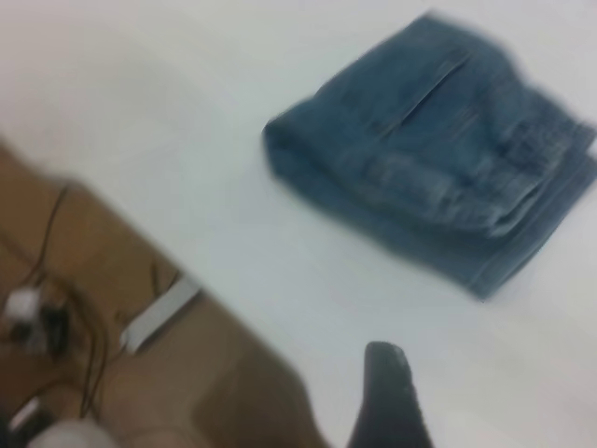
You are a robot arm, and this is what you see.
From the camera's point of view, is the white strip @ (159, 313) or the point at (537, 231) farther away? The white strip @ (159, 313).
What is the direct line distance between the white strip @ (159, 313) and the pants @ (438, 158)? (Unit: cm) 88.3 cm.
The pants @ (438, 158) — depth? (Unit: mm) 522 mm.
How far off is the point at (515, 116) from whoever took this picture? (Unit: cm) 51.1 cm.
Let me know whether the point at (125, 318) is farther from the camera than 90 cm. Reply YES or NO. YES.
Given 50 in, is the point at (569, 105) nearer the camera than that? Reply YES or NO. YES.
